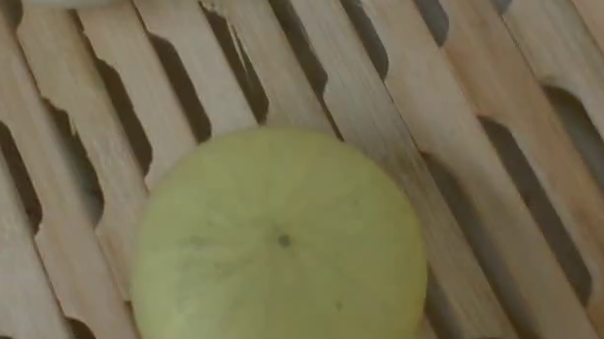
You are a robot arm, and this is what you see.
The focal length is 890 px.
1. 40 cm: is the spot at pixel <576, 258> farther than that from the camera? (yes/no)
no
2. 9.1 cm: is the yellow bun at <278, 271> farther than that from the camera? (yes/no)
yes
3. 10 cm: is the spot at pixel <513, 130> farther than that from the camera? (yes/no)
yes
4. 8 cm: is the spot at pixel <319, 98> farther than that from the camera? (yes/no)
yes
